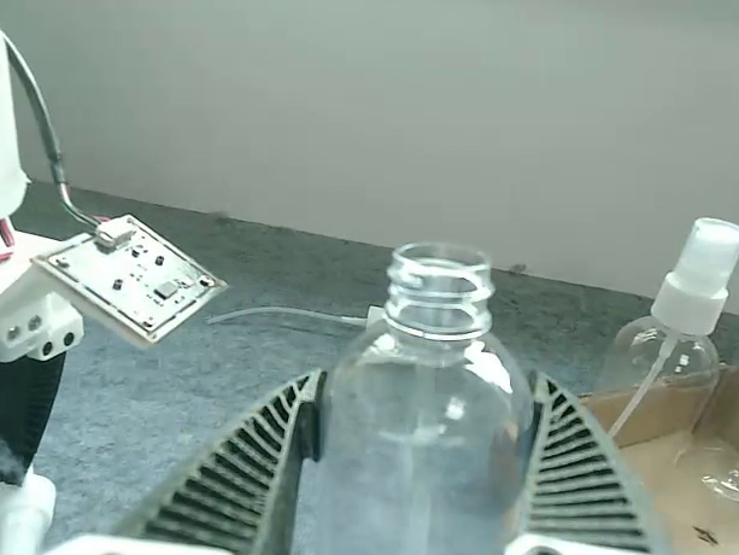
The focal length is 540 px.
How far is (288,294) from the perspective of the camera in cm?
39.9

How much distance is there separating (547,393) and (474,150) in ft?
1.103

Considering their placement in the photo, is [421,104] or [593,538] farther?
[421,104]

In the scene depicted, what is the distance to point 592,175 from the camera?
411 millimetres

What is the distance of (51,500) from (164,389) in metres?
0.083

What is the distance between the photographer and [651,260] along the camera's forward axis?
42.8 cm

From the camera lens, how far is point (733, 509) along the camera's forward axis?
0.850 ft

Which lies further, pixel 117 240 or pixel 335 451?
pixel 117 240

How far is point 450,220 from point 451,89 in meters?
0.105

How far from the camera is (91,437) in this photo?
0.889 ft

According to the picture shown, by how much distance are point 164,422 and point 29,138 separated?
1.286 ft

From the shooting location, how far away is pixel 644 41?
362mm

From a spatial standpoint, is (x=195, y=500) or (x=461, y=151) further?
(x=461, y=151)

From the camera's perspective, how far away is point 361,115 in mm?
435

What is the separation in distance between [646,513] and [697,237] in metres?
0.152

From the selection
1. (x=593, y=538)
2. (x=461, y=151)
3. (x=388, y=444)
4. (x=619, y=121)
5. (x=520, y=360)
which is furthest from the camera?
(x=461, y=151)

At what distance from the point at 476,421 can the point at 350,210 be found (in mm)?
383

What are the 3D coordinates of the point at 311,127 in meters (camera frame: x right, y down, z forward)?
(-0.048, -0.124, 0.451)

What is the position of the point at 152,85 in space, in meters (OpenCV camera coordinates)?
(-0.185, -0.164, 0.471)

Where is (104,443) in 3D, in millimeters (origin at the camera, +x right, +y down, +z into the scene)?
(-129, 81, 268)

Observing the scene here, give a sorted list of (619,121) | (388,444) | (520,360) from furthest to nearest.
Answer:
1. (619,121)
2. (520,360)
3. (388,444)

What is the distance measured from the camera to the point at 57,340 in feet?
0.696

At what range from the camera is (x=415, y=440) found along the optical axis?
105 millimetres
